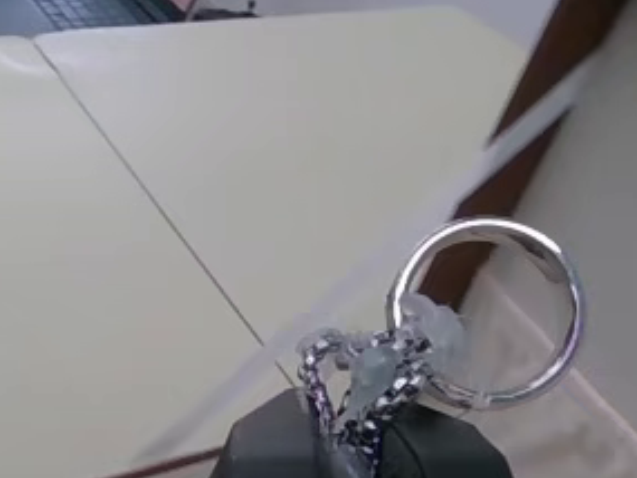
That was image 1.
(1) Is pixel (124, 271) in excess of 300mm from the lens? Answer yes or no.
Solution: Yes
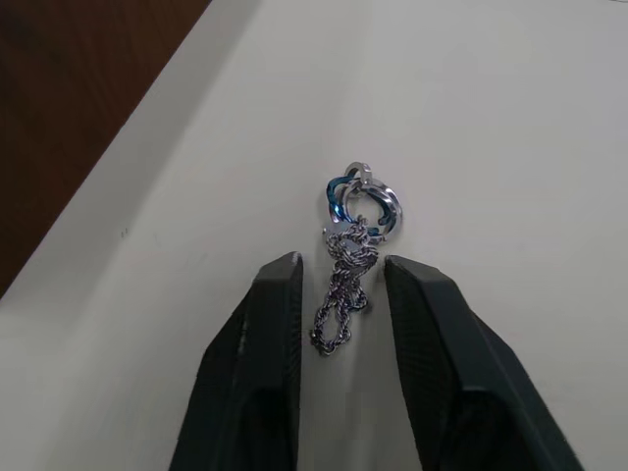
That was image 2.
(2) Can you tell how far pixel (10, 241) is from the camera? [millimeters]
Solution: 93mm
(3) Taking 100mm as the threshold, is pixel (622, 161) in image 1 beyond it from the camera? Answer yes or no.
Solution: Yes
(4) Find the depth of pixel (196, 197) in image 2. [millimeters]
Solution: 112mm
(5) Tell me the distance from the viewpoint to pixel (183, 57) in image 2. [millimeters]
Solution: 144mm
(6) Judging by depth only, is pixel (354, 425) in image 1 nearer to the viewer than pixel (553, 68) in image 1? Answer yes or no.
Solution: Yes
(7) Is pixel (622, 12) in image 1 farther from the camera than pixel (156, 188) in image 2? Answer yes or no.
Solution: Yes
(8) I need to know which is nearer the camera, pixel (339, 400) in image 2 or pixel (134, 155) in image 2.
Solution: Pixel (339, 400) in image 2
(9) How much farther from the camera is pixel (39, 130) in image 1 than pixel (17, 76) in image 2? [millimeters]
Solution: 428mm
